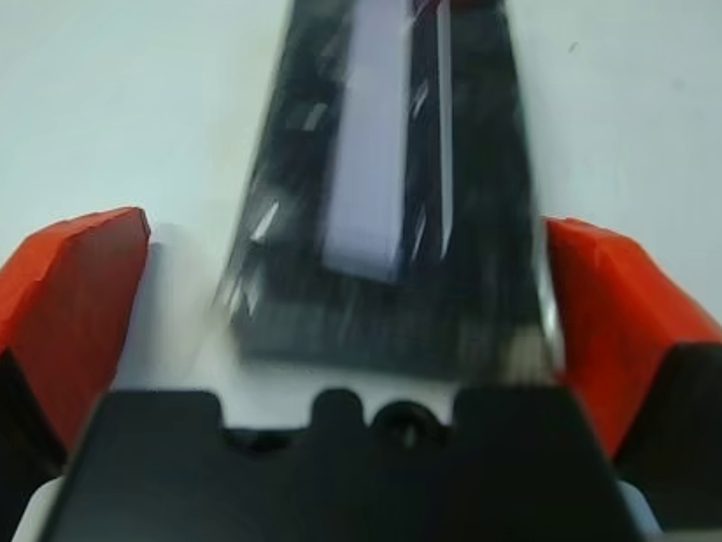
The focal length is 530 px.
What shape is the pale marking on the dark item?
A long, narrow strip
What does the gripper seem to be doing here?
It seems to be picking up or placing a dark, shiny item on a white surface.
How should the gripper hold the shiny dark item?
Squeeze it gently by its two long sides so it doesn't get crushed or slip.
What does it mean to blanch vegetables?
Boil briefly, then chill in ice water
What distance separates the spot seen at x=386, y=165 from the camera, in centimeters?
about 12.1 cm
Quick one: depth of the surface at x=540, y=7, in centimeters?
about 18.8 cm
